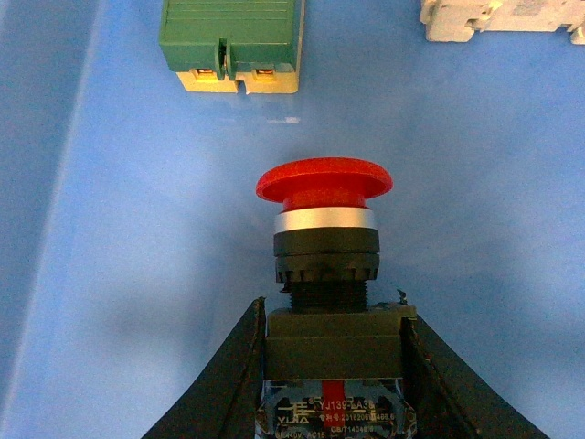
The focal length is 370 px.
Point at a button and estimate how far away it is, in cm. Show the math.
Pixel: (324, 186)
Edges: (255, 186), (391, 179)
Size in the image = √((391 - 255)² + (186 - 179)²) = 136 px
True size ≈ 3.4 cm
Depth = focal length · true size / size in the image = 370 · 3.4 / 136 = 9.2 cm
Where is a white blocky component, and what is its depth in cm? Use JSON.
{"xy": [498, 18], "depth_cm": 12.2}
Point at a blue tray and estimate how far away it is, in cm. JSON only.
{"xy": [92, 229], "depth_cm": 12.7}
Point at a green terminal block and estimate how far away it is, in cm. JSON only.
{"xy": [230, 46], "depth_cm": 10.6}
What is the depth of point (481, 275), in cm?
11.5
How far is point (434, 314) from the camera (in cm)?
11.3
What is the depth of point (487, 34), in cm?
13.2
